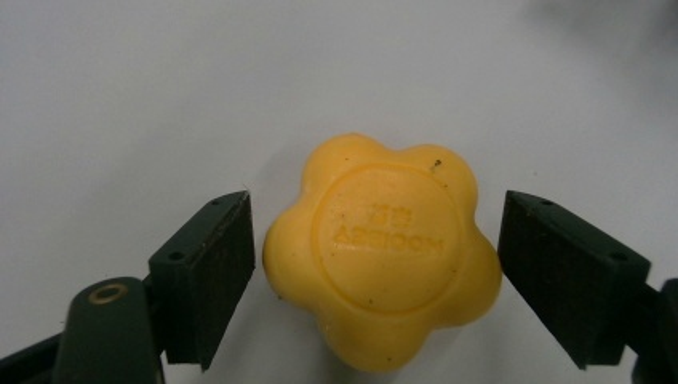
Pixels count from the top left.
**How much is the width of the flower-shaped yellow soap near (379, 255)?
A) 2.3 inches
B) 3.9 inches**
A

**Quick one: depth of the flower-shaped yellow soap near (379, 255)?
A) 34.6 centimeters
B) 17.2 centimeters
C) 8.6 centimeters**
C

